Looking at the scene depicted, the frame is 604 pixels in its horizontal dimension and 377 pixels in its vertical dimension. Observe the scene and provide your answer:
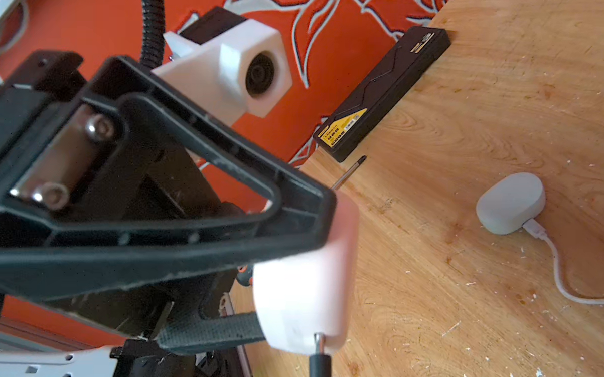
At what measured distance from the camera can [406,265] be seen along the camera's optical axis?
35.9cm

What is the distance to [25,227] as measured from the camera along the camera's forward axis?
8.7 cm

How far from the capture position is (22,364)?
296 mm

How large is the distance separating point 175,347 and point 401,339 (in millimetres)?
241

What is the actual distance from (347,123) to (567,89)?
291 millimetres

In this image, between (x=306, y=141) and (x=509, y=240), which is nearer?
(x=509, y=240)

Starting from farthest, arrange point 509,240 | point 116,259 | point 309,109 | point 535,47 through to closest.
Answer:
point 309,109
point 535,47
point 509,240
point 116,259

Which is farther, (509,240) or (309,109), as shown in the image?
(309,109)

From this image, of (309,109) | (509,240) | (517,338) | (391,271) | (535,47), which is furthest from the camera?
(309,109)

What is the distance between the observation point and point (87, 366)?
1.000ft

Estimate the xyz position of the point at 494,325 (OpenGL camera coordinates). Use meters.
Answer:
(0.164, -0.109, -0.268)

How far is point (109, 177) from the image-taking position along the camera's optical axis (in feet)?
0.316

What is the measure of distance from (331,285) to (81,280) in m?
0.065

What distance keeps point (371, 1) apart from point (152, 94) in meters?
0.615

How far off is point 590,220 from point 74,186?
1.153ft

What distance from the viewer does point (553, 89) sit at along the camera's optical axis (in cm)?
36.7

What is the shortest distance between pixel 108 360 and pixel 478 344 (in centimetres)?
33.3

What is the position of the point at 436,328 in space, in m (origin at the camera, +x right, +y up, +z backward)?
(0.127, -0.123, -0.299)

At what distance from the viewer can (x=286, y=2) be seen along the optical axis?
1.867 feet

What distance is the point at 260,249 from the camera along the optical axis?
84 mm

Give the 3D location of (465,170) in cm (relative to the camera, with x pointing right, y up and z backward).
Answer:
(19.0, 1.9, -38.1)

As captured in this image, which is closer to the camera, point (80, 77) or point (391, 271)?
point (80, 77)

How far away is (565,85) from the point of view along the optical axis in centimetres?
35.9
